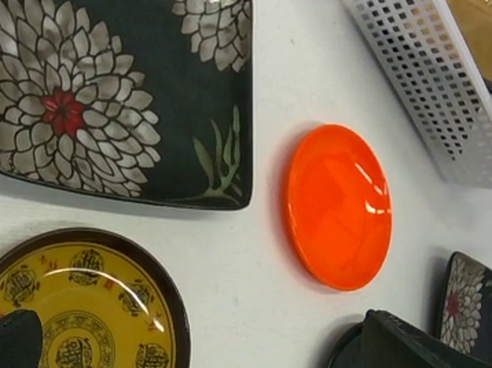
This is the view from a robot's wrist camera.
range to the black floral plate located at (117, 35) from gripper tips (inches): 10
